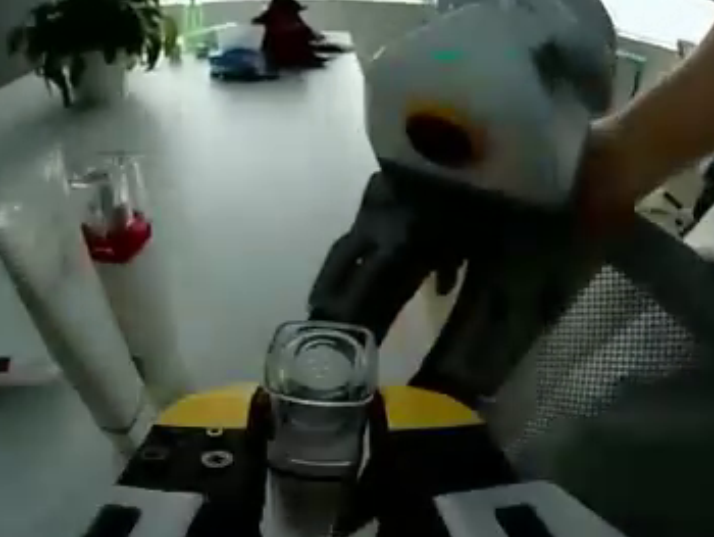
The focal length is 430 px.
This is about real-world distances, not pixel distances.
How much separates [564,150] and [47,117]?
976 millimetres

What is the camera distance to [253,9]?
1.932 metres

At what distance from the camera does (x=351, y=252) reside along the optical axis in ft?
0.558

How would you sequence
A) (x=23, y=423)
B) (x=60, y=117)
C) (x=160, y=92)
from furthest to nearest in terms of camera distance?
(x=160, y=92) → (x=60, y=117) → (x=23, y=423)

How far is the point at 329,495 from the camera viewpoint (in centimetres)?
12.2

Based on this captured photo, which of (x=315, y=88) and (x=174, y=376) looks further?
(x=315, y=88)

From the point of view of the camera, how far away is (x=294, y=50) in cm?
100.4

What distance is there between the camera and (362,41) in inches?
81.18

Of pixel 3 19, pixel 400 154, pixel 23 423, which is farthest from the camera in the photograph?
pixel 3 19

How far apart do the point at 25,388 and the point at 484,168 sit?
1.092 ft

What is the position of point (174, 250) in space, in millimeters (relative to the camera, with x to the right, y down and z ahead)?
(-180, -14, 400)

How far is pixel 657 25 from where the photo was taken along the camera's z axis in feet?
6.708

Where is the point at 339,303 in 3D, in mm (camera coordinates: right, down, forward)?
(-6, 13, 164)

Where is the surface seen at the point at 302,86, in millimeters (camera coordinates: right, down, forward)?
(-118, -403, 896)

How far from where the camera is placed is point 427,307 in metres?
0.362

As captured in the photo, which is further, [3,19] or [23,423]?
[3,19]

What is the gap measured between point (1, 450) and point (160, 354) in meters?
0.146

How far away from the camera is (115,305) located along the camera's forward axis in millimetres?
207

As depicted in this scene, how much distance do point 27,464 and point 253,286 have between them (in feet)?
0.791

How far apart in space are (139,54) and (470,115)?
924 millimetres

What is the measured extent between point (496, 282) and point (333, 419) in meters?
0.072

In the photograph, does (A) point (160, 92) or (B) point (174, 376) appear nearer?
(B) point (174, 376)

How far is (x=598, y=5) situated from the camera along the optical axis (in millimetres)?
99
